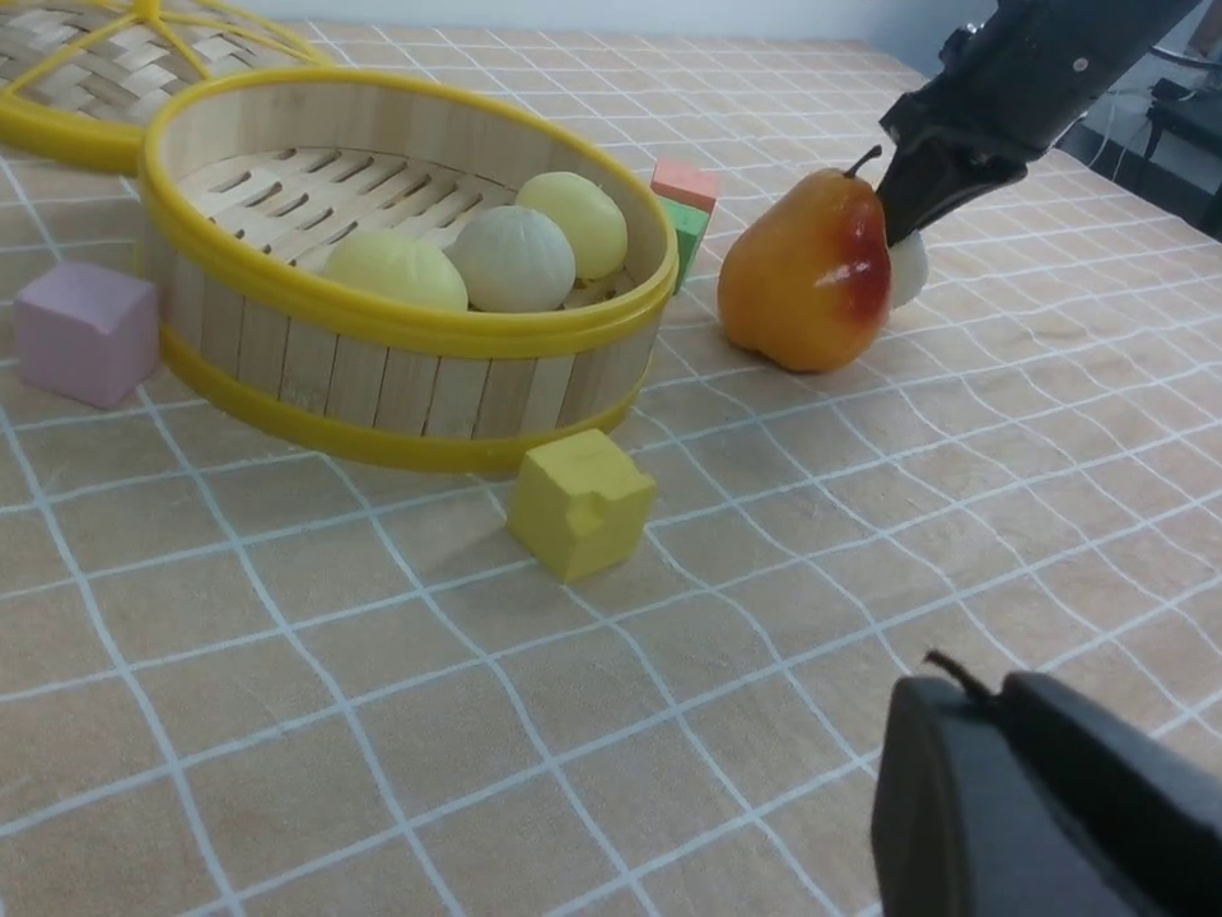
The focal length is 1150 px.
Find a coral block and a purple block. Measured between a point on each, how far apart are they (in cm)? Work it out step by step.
Coral block: at (681, 182), depth ≈ 61.4 cm
Purple block: at (87, 310), depth ≈ 39.3 cm
Difference across the image ≈ 25.2 cm
Depth difference = 61.4 - 39.3 = 22.1 cm
Distance = √(difference across the image² + depth difference²) = √(25.2² + 22.1²) = 33.5 cm
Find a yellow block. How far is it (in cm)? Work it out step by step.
Pixel: (584, 494)
Opposite edges: (525, 454), (630, 552)
Span in pixels = √((630 - 525)² + (552 - 454)²) = 144 px
True span ≈ 5.3 cm
Distance from the camera = focal length · true span / span in pixels = 1150 · 5.3 / 144 = 42.3 cm
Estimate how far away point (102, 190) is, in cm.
53.6
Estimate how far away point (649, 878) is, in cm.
31.0
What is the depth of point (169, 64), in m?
0.596
